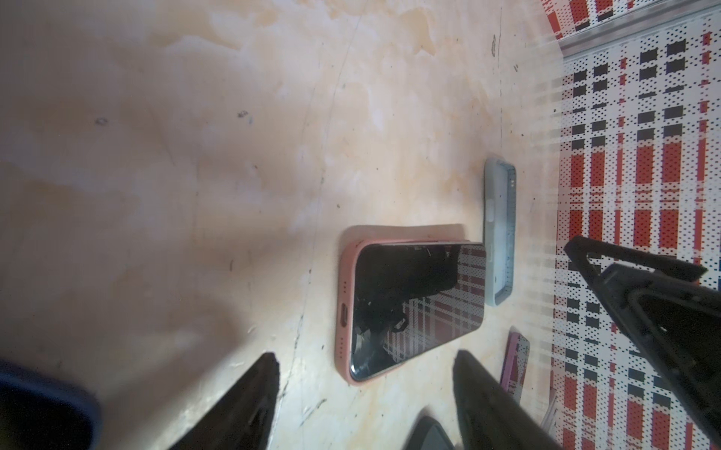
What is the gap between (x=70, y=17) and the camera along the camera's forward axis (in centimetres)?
6.9

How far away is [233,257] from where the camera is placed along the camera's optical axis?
100mm

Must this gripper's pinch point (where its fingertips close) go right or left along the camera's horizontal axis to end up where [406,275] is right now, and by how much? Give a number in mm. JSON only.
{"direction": "right", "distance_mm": 27}

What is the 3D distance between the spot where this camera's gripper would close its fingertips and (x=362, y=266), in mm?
51

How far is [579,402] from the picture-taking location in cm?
57.0

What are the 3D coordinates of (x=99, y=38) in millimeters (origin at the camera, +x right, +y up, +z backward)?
(-77, 50, -73)

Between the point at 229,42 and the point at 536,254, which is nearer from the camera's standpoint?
the point at 229,42

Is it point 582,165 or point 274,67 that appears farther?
point 582,165

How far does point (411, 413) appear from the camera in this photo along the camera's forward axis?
0.19m

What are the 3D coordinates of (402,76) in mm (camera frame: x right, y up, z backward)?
(24, 91, -169)

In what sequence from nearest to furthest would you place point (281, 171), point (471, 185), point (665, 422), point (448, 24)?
point (281, 171)
point (448, 24)
point (471, 185)
point (665, 422)

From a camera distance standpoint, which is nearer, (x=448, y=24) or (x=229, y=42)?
(x=229, y=42)

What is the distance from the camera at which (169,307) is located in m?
0.09

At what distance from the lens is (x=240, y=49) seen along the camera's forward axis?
0.326 feet

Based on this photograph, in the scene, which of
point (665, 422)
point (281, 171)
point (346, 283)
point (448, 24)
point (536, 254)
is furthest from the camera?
point (665, 422)

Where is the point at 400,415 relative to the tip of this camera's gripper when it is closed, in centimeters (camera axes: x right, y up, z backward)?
(2.5, -7.6, -8.4)

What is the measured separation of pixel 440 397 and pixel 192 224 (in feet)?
0.75

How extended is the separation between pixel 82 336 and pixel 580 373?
0.80 m

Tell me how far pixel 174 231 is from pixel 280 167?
0.150ft

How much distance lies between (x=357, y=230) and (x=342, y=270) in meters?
0.02

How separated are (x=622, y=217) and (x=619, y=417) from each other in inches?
15.35

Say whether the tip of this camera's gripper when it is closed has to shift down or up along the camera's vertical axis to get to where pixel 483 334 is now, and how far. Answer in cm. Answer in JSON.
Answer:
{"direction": "down", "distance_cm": 6.5}

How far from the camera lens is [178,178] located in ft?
0.28

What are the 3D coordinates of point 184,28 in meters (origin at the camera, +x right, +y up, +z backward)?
(-0.063, 0.062, -0.087)

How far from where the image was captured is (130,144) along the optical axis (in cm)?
7.9

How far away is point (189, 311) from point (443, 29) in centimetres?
24.1

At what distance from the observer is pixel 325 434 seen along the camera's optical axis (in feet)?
0.44
